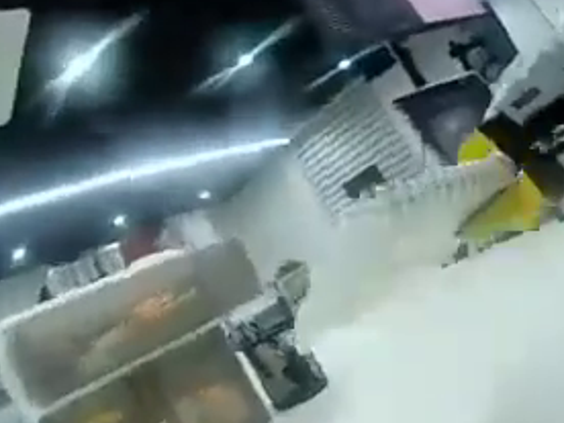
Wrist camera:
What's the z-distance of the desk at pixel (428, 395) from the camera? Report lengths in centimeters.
33.5 centimeters
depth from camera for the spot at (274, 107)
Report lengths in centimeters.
473.1 centimeters
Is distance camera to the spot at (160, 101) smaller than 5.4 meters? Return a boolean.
true
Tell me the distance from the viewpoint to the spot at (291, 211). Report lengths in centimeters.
532.0 centimeters
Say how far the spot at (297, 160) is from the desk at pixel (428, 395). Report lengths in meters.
4.990 meters
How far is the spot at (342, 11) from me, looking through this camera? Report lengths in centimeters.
87.9 centimeters
